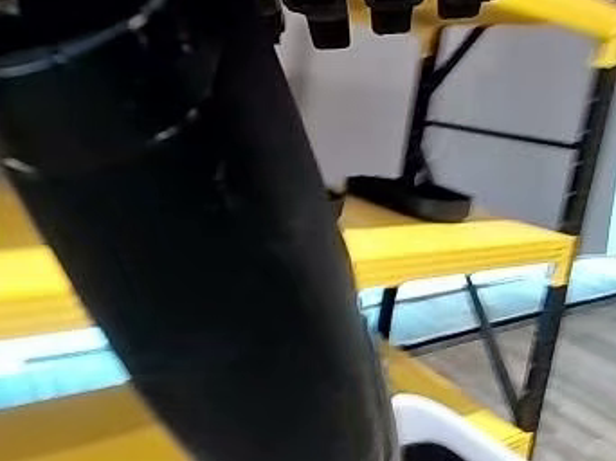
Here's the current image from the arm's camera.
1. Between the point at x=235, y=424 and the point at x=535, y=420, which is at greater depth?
the point at x=535, y=420
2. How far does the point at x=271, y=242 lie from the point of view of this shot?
0.065 m
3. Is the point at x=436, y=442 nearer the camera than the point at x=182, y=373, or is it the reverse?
the point at x=182, y=373
